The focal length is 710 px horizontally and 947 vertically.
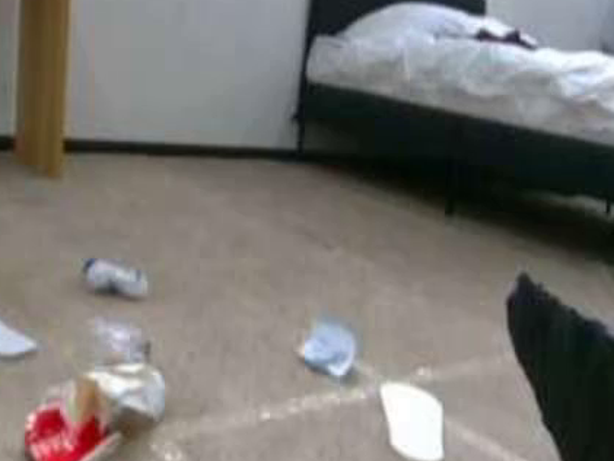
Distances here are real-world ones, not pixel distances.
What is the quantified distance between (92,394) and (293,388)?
1.536 ft

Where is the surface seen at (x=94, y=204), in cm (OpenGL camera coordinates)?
(-70.3, 6.8, -227.4)

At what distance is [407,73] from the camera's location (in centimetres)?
343.5

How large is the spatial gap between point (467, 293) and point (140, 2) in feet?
5.92

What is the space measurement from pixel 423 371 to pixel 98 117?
2036mm

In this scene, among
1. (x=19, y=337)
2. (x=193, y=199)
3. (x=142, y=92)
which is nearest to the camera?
(x=19, y=337)

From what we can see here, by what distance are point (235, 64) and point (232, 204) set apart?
42.56 inches

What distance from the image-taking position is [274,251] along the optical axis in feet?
7.12

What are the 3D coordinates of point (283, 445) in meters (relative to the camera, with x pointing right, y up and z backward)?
(-0.039, -0.252, -1.109)

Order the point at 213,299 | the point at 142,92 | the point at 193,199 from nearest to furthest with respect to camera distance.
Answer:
the point at 213,299, the point at 193,199, the point at 142,92

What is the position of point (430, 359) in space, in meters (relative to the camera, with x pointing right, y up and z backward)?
(0.257, -0.211, -1.599)

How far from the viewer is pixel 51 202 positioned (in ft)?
7.25

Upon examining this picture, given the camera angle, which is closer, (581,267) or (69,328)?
(69,328)

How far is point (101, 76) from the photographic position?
3.07 metres

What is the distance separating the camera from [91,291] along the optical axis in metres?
1.55

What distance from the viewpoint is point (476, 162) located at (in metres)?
3.24

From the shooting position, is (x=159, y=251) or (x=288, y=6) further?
(x=288, y=6)

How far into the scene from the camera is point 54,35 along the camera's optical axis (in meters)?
2.50

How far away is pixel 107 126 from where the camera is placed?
3122 millimetres

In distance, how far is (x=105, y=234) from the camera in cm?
201.1

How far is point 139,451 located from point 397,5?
3294mm

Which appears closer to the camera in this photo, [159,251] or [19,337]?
[19,337]

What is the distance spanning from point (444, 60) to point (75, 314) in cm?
229.0
